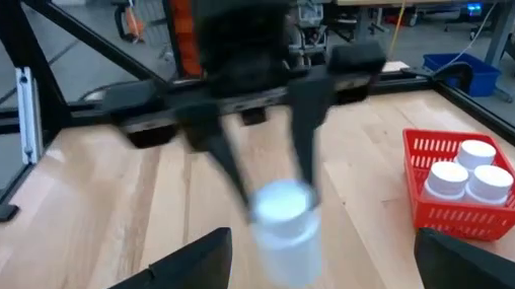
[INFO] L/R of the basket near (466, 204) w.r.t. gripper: right
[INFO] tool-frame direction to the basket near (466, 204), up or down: down
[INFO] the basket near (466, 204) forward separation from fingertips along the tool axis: 19.7 cm
